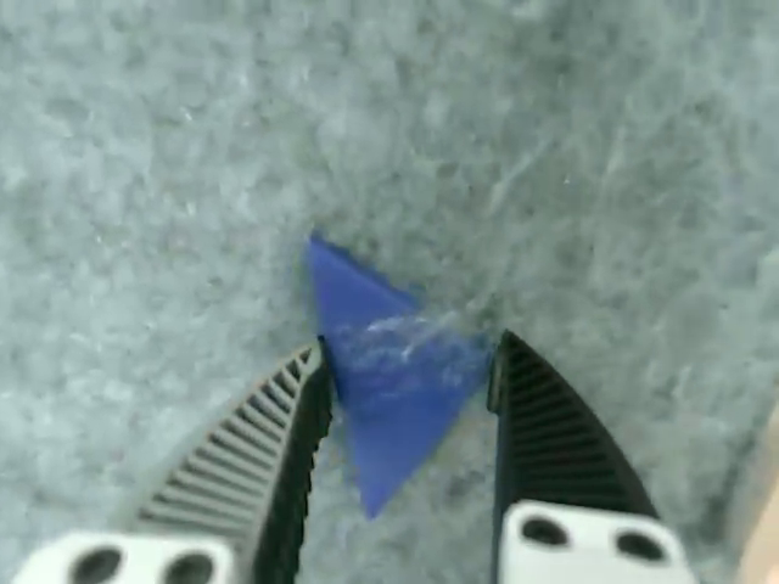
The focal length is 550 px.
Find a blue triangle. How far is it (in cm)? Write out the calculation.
Position in the image: (407, 376)
Opposite edges: (335, 378), (474, 343)
Apparent span = √((474 - 335)² + (378 - 343)²) = 143 px
Physical span ≈ 3.1 cm
Distance = focal length × physical span / apparent span = 550 × 3.1 / 143 = 11.9 cm
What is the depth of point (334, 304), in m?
0.11
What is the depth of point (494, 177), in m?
0.11
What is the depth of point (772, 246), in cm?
12.2
